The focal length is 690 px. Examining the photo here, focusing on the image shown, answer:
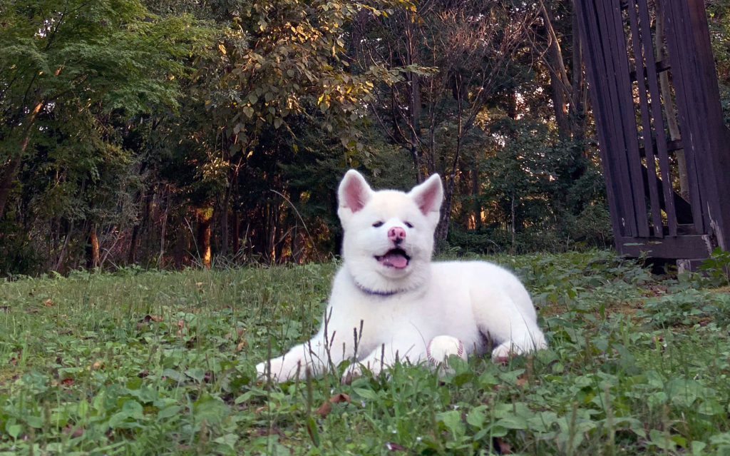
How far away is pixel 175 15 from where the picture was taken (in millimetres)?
13781

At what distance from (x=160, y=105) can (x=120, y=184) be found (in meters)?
3.36

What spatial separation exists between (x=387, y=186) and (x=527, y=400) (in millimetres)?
15563

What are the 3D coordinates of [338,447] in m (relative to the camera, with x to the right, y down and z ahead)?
(-0.09, 0.75, 2.37)

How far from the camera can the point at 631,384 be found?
2.89 m

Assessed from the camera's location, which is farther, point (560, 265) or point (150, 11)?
point (150, 11)

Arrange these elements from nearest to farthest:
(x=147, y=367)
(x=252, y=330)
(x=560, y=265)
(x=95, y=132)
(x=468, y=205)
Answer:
(x=147, y=367) < (x=252, y=330) < (x=560, y=265) < (x=95, y=132) < (x=468, y=205)

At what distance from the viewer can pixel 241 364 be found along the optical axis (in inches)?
141

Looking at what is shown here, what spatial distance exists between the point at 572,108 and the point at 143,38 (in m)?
15.7

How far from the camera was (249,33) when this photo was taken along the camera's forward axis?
13930 mm

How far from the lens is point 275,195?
19.9 meters

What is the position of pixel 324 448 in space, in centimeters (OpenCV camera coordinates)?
(-14, 75, 236)

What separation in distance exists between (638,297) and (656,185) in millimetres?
2665

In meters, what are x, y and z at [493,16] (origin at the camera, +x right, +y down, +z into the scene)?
(3.40, -5.60, 18.27)

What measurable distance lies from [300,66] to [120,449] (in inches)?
400

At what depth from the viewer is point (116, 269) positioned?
1173cm

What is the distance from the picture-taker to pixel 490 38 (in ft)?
55.8

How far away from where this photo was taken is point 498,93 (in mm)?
25484

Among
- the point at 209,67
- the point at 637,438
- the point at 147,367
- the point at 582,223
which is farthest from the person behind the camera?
the point at 582,223

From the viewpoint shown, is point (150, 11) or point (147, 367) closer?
point (147, 367)

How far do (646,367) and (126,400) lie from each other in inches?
93.2

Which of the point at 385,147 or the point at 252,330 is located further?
the point at 385,147

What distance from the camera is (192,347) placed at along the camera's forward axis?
4332 mm
